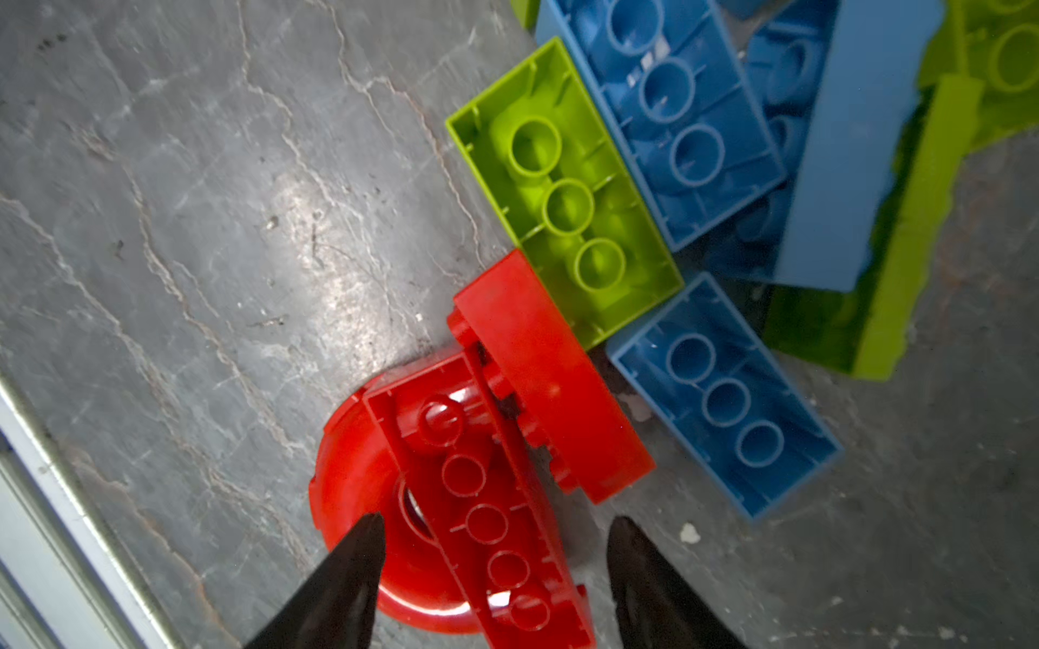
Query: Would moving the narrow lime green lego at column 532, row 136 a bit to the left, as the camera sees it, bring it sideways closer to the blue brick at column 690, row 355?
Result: no
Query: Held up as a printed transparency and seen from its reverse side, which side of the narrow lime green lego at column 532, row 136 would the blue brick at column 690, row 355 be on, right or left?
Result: left
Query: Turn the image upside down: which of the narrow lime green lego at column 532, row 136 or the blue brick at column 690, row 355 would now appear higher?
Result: the blue brick
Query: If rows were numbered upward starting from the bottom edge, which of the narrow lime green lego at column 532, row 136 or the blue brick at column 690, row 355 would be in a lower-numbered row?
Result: the blue brick
